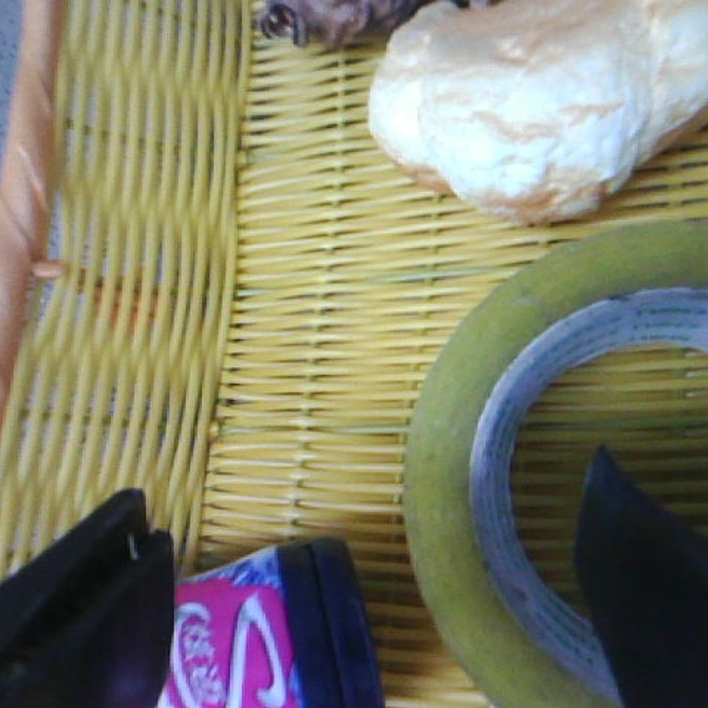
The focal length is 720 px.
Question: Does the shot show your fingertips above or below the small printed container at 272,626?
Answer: The fingertips appear above the small printed container at 272,626 in the shot.

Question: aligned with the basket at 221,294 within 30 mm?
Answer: Nope

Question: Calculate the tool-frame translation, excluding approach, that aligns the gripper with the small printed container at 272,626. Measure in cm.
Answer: The in-plane displacement from the gripper axis to the small printed container at 272,626 amounts to 2.1 cm to the left and 4.7 cm down.

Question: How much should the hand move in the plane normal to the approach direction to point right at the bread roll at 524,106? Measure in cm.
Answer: Aligning the claw with the bread roll at 524,106 in the end effector's frame takes 3.7 cm to the right and 6.1 cm up.

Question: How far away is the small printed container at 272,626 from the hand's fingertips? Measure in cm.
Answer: approx 6.0 cm

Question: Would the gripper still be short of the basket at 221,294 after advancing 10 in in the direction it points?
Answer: Nope

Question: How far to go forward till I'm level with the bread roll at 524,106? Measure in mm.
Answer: Looks like 84 mm.

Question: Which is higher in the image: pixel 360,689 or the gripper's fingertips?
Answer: The gripper's fingertips are higher in the image.

